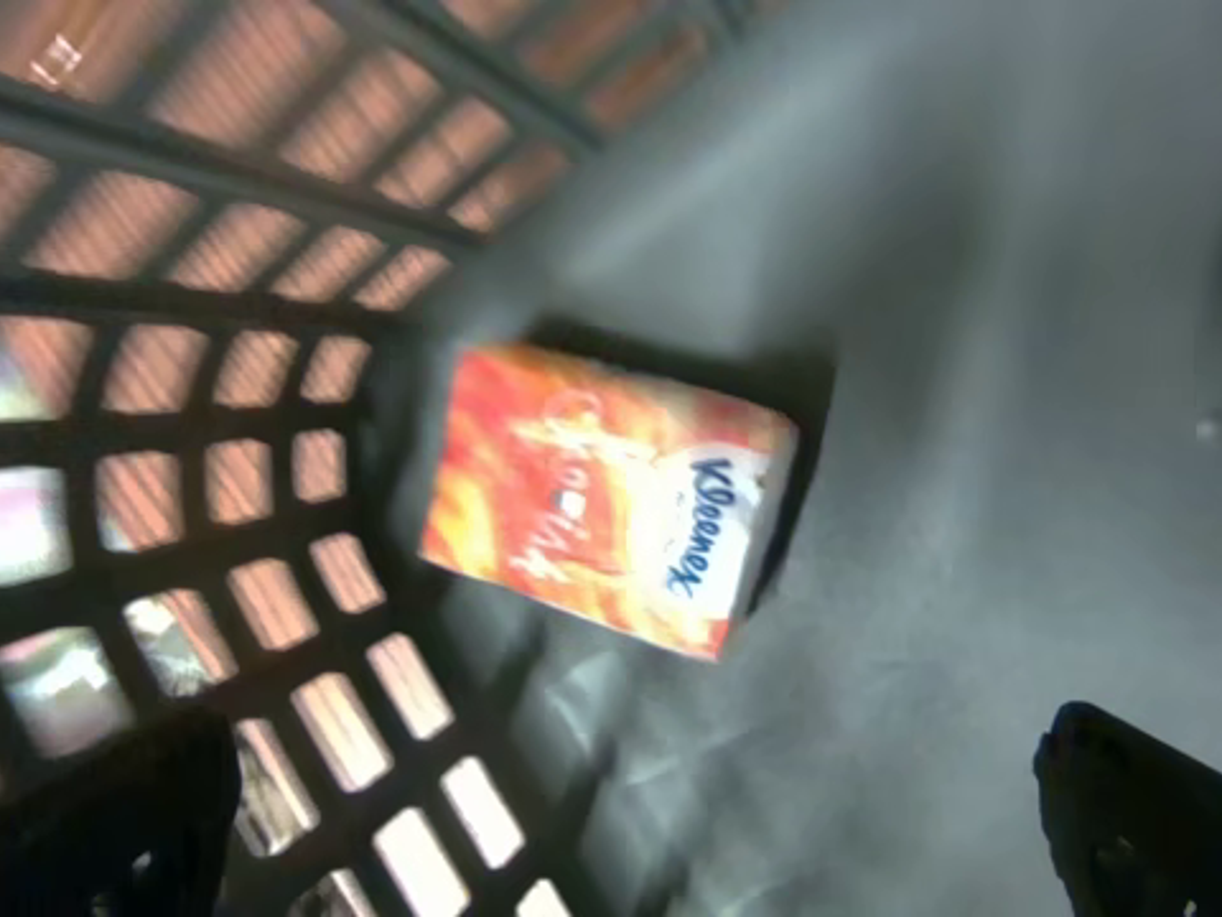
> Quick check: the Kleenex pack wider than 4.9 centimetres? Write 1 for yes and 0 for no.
1
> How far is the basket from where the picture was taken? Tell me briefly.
Roughly 15.5 centimetres.
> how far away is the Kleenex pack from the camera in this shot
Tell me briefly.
Depth: 17.0 centimetres.
